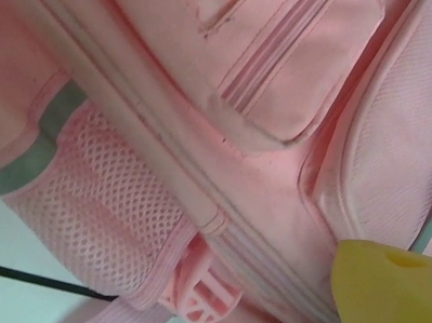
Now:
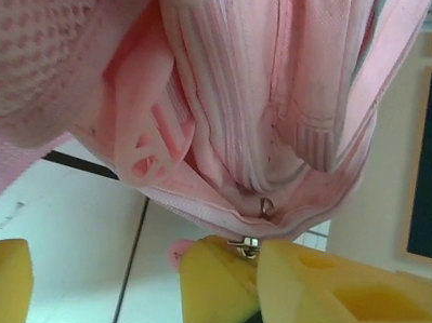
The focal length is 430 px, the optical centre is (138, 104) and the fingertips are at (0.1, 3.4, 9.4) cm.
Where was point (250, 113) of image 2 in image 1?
[295, 280]
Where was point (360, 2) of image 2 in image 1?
[351, 211]
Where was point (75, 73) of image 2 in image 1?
[157, 273]
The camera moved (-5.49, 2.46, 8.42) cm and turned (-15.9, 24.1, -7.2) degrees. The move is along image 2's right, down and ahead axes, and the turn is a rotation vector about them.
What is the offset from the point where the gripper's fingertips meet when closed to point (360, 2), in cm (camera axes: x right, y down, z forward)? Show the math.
In image 1: (351, 211)
Lens distortion: small
Corrected for the turn = (351, 211) rotated by (15.9, -24.1, 7.2) degrees = (145, 96)
Parallax in x = 145 − 360 = -215 px
Pixels from centre = 145 − 138 = 7 px
Depth = (focal length × move right − pixels from centre × move ahead) ÷ parallax = (430 × (-5.49) − 7 × 8.42) ÷ (-215) = (-2360.7 − 58.94) ÷ (-215) = -2419.64 ÷ (-215) = 11.3 cm
Right of the camera = (x − centre x) × depth ÷ focal length = (360 − 138) × 11.3 ÷ 430 = 5.8 cm
Down from the camera = (y − centre y) × depth ÷ focal length = (2 − 104) × 11.3 ÷ 430 = -2.7 cm
Offset = (right, down, depth) − fingertips = (5.8, -2.7, 11.3) − (0.1, 3.4, 9.4) = (5.7, -6.1, 1.9) cm
Would closing now pinch that exact spot? no
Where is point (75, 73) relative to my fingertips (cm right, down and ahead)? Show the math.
In image 1: (157, 273)
Lens distortion: small
Corrected for the turn = (157, 273) rotated by (15.9, -24.1, 7.2) degrees = (-42, 142)
Parallax in x = -42 − 75 = -117 px
Pixels from centre = -42 − 138 = -180 px
Depth = (focal length × move right − pixels from centre × move ahead) ÷ parallax = (430 × (-5.49) − (-180) × 8.42) ÷ (-117) = (-2360.7 − (-1515.6)) ÷ (-117) = -845.1 ÷ (-117) = 7.2 cm
Right of the camera = (x − centre x) × depth ÷ focal length = (75 − 138) × 7.2 ÷ 430 = -1.1 cm
Down from the camera = (y − centre y) × depth ÷ focal length = (73 − 104) × 7.2 ÷ 430 = -0.5 cm
Offset = (right, down, depth) − fingertips = (-1.1, -0.5, 7.2) − (0.1, 3.4, 9.4) = (-1.2, -3.9, -2.2) cm
Would closing now pinch that exact spot? no
